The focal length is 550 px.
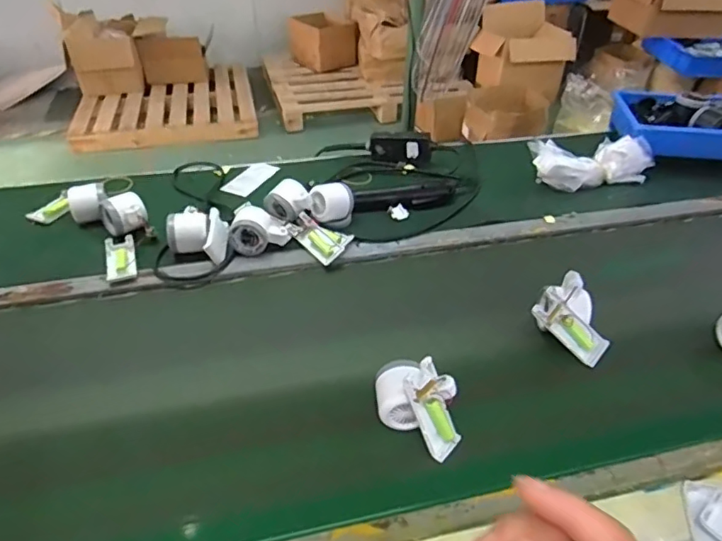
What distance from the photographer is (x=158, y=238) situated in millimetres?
865

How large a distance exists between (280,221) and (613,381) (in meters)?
0.514

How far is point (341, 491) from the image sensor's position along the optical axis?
578 millimetres

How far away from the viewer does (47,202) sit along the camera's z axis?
0.937 meters

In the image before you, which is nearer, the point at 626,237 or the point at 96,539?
the point at 96,539

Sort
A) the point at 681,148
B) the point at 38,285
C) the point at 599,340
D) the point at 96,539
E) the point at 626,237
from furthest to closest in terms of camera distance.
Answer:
the point at 681,148
the point at 626,237
the point at 38,285
the point at 599,340
the point at 96,539

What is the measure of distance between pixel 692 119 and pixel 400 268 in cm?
66.2

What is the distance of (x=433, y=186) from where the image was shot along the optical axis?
94.7cm

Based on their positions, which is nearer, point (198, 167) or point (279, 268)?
point (279, 268)

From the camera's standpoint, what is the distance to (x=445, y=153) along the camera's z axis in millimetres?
1056

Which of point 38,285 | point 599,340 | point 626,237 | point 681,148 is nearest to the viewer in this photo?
point 599,340

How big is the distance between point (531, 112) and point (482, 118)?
0.779ft

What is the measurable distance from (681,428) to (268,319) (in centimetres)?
51.7

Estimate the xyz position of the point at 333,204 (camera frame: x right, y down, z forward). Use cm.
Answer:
(-4.4, -10.5, 87.5)

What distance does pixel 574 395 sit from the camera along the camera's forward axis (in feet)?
2.158

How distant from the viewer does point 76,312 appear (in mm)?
740

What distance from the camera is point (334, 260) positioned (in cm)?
82.8

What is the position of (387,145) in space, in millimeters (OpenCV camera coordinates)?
(52, -244, 1067)

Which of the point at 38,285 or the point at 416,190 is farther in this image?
the point at 416,190

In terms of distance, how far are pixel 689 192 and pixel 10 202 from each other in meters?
1.188

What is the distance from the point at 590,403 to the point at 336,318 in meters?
0.347

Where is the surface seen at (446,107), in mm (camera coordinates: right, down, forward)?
(433, -829, 2791)

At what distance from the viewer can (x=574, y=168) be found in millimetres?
981
